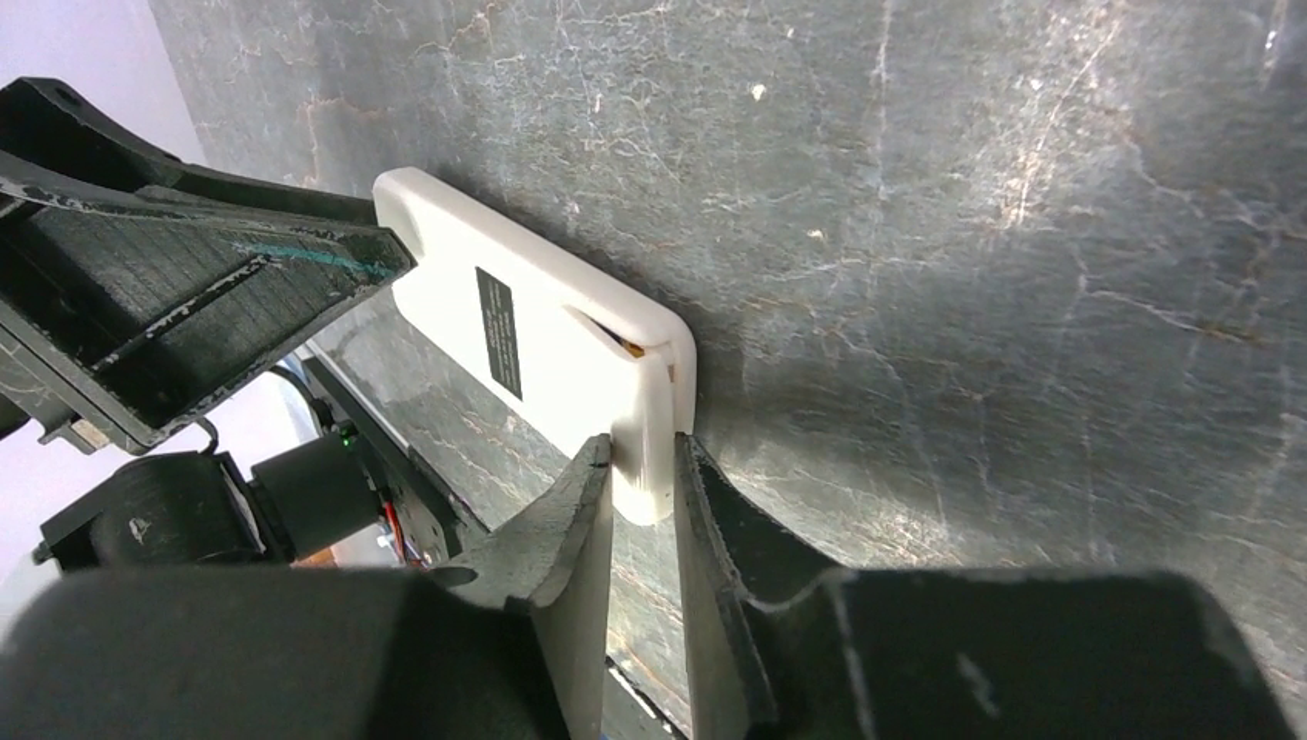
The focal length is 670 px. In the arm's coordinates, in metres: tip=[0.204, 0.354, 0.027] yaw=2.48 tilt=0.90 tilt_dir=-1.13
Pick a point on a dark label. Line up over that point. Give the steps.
Dark label: pixel (497, 293)
Going straight down, the gripper lands at: (644, 448)
Gap right in the image ≈ -0.054 m
Gap up in the image ≈ 0.020 m
Image right, in the arm's axes = (cos(yaw), sin(yaw)) = (cos(2.48), sin(2.48)) = (-0.789, 0.614)
Image up, in the arm's axes = (-sin(yaw), cos(yaw)) = (-0.614, -0.789)
Move = gap right × image right + gap up × image up = -0.054 × (-0.789, 0.614) + 0.020 × (-0.614, -0.789) = (0.030, -0.049) m
New position = tip + move = (0.204, 0.354) + (0.030, -0.049) = (0.234, 0.305) m
Length of the move = √(0.030² + (-0.049)²) = 0.057 m
Lined up before moving (within 0.02 m)? 0.057 ≥ 0.02, so no
